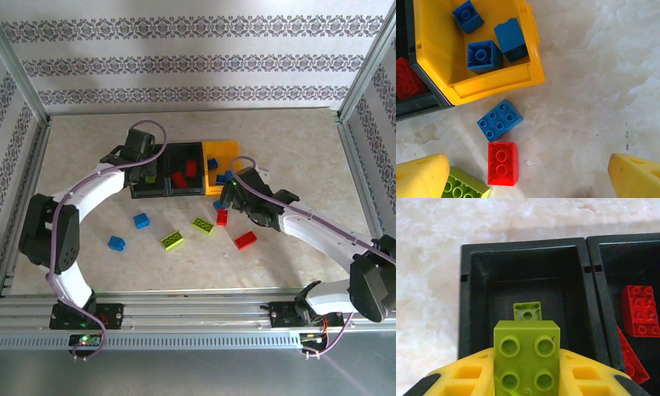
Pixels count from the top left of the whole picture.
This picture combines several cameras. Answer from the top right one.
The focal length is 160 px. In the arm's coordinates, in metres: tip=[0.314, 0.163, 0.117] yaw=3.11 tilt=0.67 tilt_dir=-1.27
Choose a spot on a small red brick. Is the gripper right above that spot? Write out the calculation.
Small red brick: at (502, 163)
Spot straight below the gripper: (550, 145)
Gap right in the picture ≈ -0.053 m
Gap up in the picture ≈ -0.021 m
Picture right, in the arm's axes = (cos(yaw), sin(yaw)) = (cos(3.11), sin(3.11)) = (-1.000, 0.032)
Picture up, in the arm's axes = (-sin(yaw), cos(yaw)) = (-0.032, -1.000)
Move = gap right × picture right + gap up × picture up = -0.053 × (-1.000, 0.032) + (-0.021) × (-0.032, -1.000) = (0.054, 0.019) m
New position = tip + move = (0.314, 0.163) + (0.054, 0.019) = (0.368, 0.182) m
Distance to move = √(0.054² + 0.019²) = 0.057 m
Lined up (within 0.02 m)? 0.057 ≥ 0.02, so no
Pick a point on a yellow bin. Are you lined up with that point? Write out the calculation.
Yellow bin: at (498, 84)
Spot straight below the gripper: (550, 145)
Gap right in the picture ≈ -0.053 m
Gap up in the picture ≈ 0.069 m
Picture right, in the arm's axes = (cos(yaw), sin(yaw)) = (cos(3.11), sin(3.11)) = (-1.000, 0.032)
Picture up, in the arm's axes = (-sin(yaw), cos(yaw)) = (-0.032, -1.000)
Move = gap right × picture right + gap up × picture up = -0.053 × (-1.000, 0.032) + 0.069 × (-0.032, -1.000) = (0.051, -0.071) m
New position = tip + move = (0.314, 0.163) + (0.051, -0.071) = (0.365, 0.092) m
Distance to move = √(0.051² + (-0.071)²) = 0.087 m
Lined up (within 0.02 m)? 0.087 ≥ 0.02, so no
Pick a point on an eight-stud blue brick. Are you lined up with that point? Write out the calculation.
Eight-stud blue brick: at (499, 120)
Spot straight below the gripper: (550, 145)
Gap right in the picture ≈ -0.058 m
Gap up in the picture ≈ 0.030 m
Picture right, in the arm's axes = (cos(yaw), sin(yaw)) = (cos(3.11), sin(3.11)) = (-1.000, 0.032)
Picture up, in the arm's axes = (-sin(yaw), cos(yaw)) = (-0.032, -1.000)
Move = gap right × picture right + gap up × picture up = -0.058 × (-1.000, 0.032) + 0.030 × (-0.032, -1.000) = (0.057, -0.032) m
New position = tip + move = (0.314, 0.163) + (0.057, -0.032) = (0.371, 0.131) m
Distance to move = √(0.057² + (-0.032)²) = 0.065 m
Lined up (within 0.02 m)? 0.065 ≥ 0.02, so no
